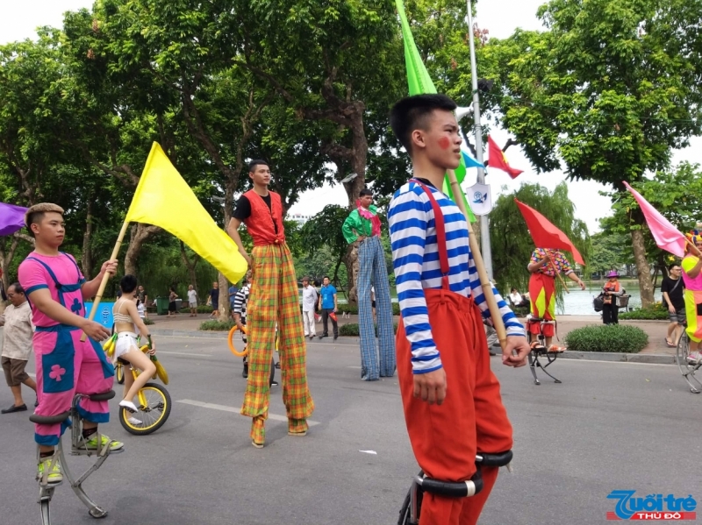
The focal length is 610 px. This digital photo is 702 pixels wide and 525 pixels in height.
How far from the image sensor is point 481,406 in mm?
2334

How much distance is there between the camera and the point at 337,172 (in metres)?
26.4

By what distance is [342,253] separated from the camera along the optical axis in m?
28.2

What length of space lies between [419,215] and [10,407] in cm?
670

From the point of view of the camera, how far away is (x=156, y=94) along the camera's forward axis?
18.3 metres

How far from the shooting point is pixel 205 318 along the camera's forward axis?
28797 mm

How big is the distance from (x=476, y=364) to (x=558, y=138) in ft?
64.0

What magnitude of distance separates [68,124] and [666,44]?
20531 millimetres

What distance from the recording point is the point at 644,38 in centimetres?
1942

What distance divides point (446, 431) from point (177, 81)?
18.2 metres

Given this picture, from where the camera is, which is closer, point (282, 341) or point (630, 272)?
point (282, 341)

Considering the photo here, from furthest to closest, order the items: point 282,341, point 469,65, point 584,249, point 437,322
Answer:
point 584,249
point 469,65
point 282,341
point 437,322

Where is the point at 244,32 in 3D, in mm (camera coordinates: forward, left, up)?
(16203, 2836, 6116)

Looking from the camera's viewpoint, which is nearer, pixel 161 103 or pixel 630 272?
pixel 161 103

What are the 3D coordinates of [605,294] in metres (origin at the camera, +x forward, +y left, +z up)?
(15.46, -6.47, -0.80)

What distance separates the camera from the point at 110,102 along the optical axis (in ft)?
62.4

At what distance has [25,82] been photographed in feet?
70.1

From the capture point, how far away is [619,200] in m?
19.0

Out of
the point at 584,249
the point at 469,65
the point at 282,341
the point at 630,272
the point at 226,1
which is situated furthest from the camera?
the point at 630,272

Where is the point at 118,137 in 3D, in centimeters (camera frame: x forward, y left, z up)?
(2366, 901, 487)

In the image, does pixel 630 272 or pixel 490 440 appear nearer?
pixel 490 440

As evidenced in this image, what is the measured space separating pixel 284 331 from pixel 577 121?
670 inches

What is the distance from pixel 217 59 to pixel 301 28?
3.13 metres
